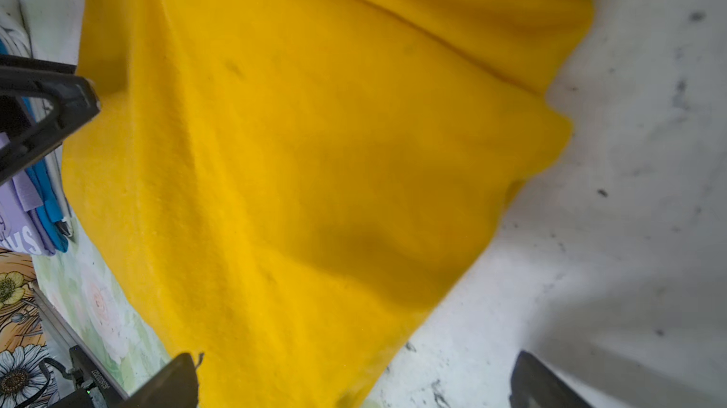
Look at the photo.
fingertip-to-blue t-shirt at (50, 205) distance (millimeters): 401
